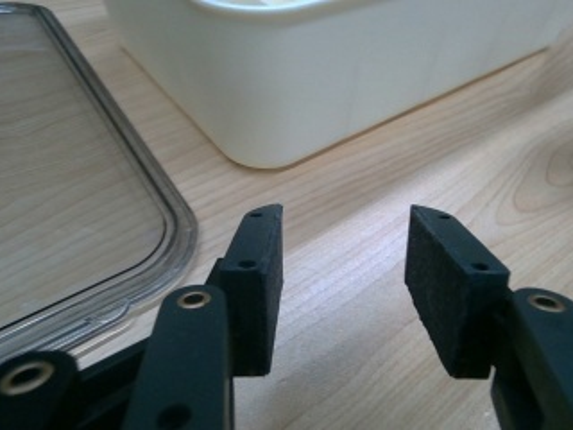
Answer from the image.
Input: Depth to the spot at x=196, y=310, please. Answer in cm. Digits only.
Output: 6.7
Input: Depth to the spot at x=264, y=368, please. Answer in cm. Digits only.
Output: 7.9
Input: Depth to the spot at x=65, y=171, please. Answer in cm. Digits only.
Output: 18.6
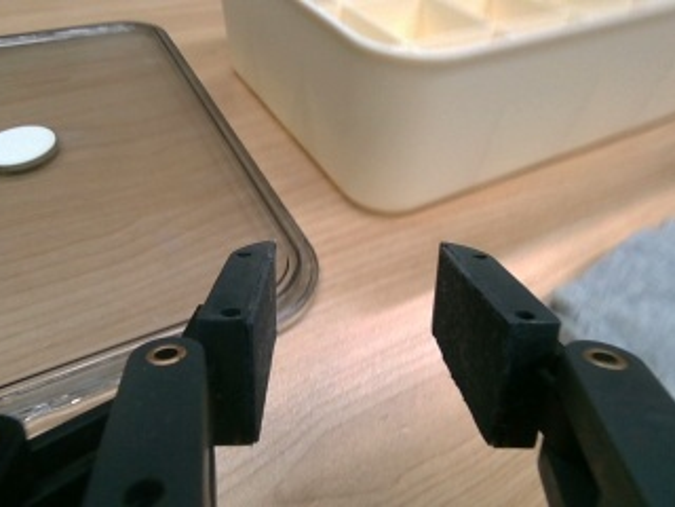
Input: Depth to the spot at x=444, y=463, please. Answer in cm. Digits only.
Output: 13.8
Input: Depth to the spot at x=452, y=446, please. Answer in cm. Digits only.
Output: 14.2
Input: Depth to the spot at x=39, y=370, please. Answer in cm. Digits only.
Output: 14.6
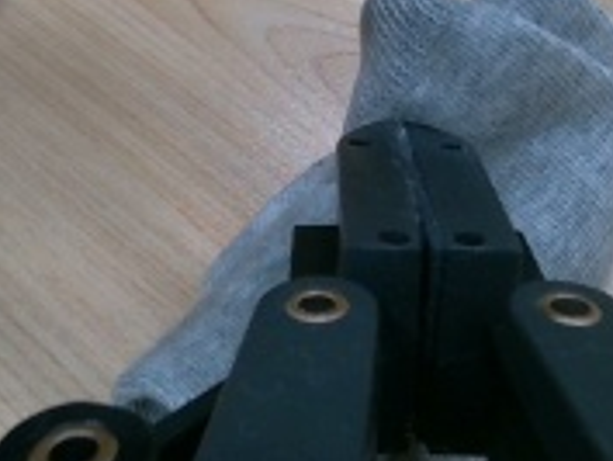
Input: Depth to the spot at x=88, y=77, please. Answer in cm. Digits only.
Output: 16.3
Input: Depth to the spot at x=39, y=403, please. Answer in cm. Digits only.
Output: 12.4
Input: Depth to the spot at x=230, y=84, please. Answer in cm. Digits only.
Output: 15.7
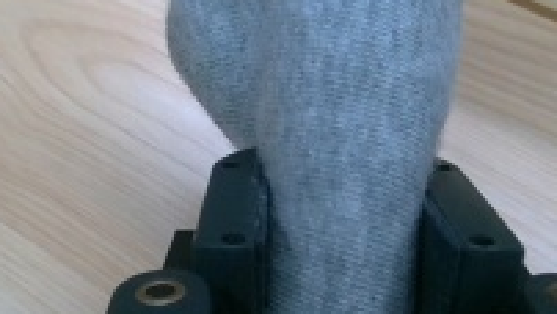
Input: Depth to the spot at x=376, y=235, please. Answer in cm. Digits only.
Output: 8.2
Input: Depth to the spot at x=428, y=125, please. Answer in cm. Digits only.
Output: 8.5
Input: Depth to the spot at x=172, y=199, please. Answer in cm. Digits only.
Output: 14.1
